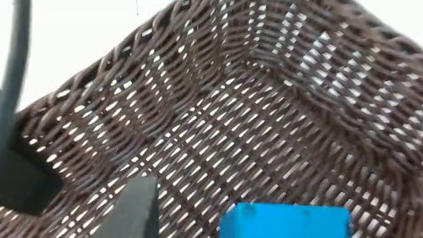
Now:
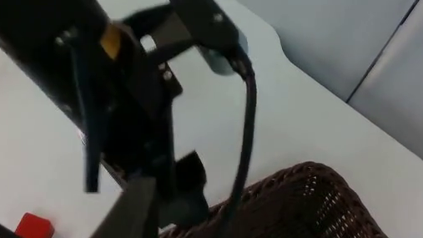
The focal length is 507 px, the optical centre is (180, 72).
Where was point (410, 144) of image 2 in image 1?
out of view
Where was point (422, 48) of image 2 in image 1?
out of view
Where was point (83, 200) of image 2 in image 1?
out of view
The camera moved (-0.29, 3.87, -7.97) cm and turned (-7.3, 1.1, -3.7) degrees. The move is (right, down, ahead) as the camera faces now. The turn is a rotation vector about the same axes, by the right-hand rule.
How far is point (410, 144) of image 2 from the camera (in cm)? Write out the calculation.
Match in image 1: out of view, so can't triangulate
Depth by eye ≈ 65.8 cm
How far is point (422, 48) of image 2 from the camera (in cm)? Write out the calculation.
Match in image 1: out of view, so can't triangulate
Depth by eye ≈ 54.9 cm
